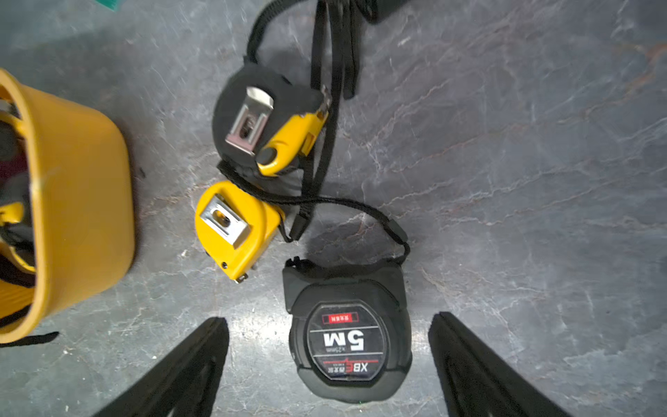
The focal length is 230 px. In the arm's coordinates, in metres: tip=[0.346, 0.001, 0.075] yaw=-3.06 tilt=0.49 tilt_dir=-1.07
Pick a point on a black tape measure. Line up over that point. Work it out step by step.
Black tape measure: pixel (350, 336)
Where the gripper would land: (341, 302)
Gap right in the image ≈ 0.005 m
Gap up in the image ≈ -0.016 m
Image right, in the arm's axes = (cos(yaw), sin(yaw)) = (cos(-3.06), sin(-3.06)) = (-0.997, -0.082)
Image up, in the arm's axes = (-sin(yaw), cos(yaw)) = (0.082, -0.997)
Move = gap right · image right + gap up · image up = 0.005 · (-0.997, -0.082) + (-0.016) · (0.082, -0.997) = (-0.006, 0.016) m
Goal = tip + move = (0.346, 0.001) + (-0.006, 0.016) = (0.340, 0.017) m
Length of the move = √((-0.006)² + 0.016²) = 0.017 m
Lined up before the move (within 0.02 m)? 0.017 < 0.02, so yes
